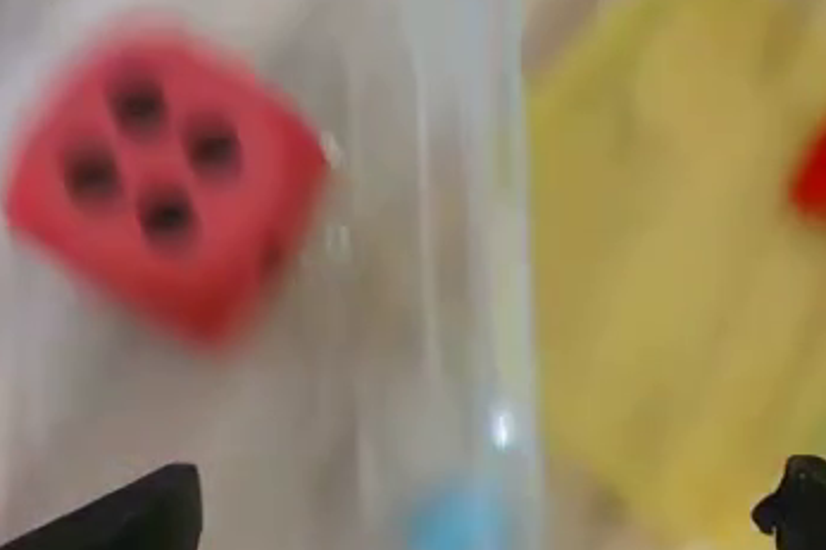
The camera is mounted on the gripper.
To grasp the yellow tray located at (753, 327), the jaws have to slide right.
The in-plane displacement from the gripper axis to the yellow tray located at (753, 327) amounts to 5.3 inches right and 1.8 inches down.
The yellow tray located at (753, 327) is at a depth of 13.0 inches.
